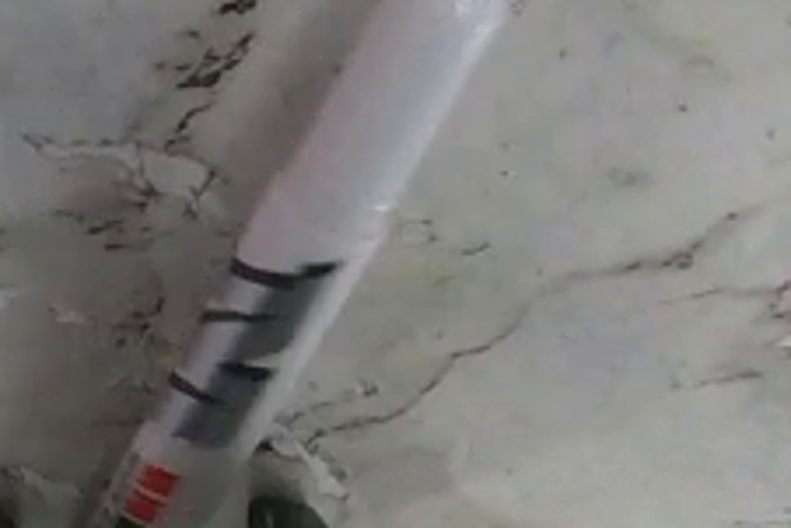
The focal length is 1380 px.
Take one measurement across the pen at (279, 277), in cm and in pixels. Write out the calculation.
Real size ≈ 1.1 cm
Edge pixels: (235, 252), (338, 311)
Size in pixels = √((338 - 235)² + (311 - 252)²) = 119 px
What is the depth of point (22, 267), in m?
0.12
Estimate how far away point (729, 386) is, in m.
0.13
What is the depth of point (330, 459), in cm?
14.1
